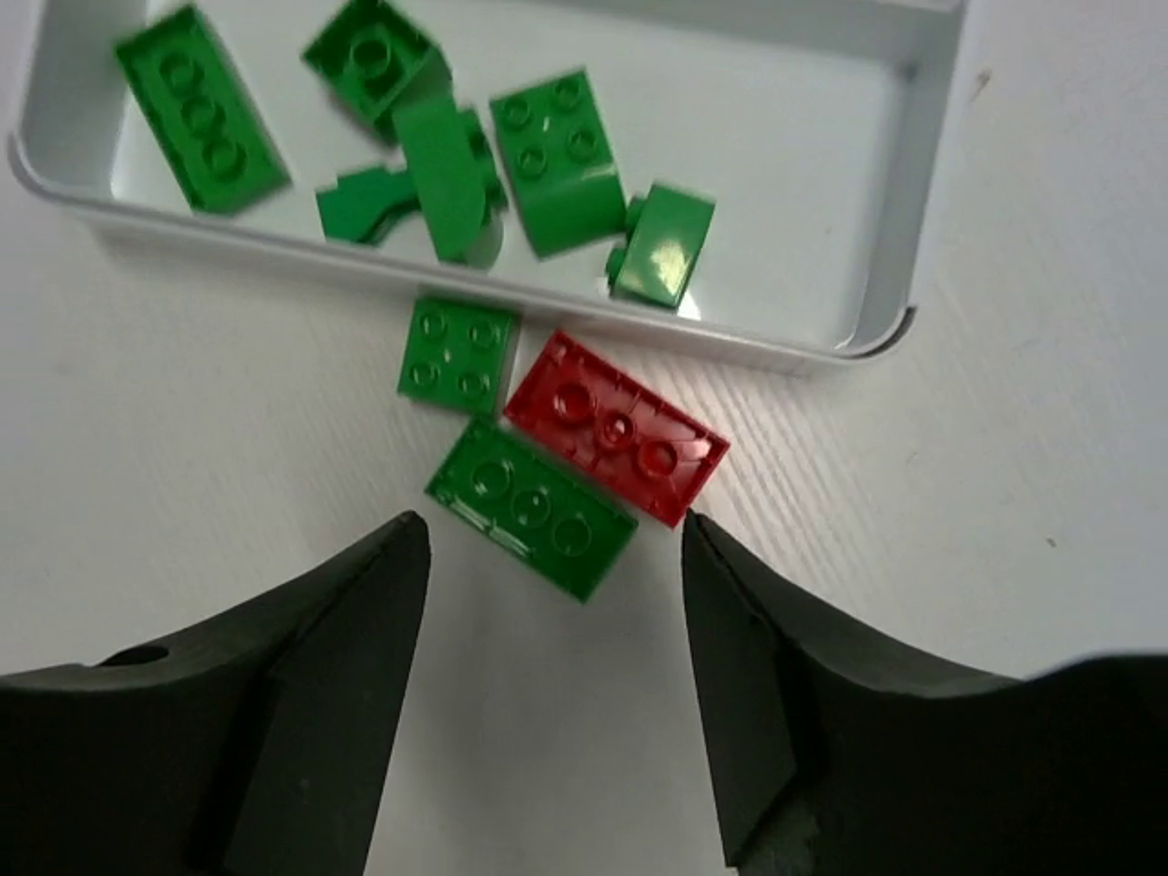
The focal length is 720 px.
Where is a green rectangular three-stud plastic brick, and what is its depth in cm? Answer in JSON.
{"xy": [530, 506], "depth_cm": 23.3}
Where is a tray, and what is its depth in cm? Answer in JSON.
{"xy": [805, 114], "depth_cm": 23.0}
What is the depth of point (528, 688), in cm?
24.2
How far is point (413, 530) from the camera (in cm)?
13.6
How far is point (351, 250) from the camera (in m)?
0.204
